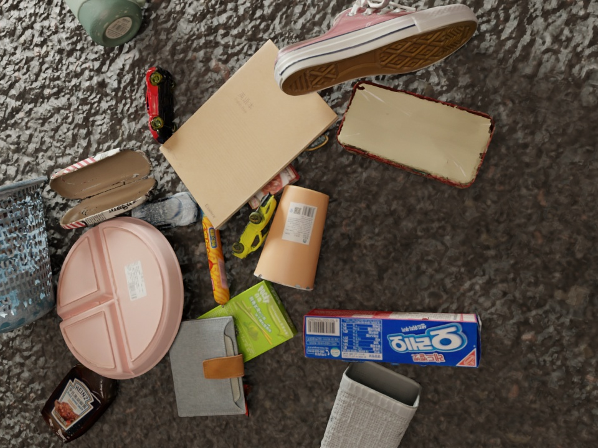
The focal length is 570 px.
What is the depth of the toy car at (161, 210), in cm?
81.1
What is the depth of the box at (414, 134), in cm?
67.5
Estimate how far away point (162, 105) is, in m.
0.784
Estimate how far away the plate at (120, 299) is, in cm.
80.3
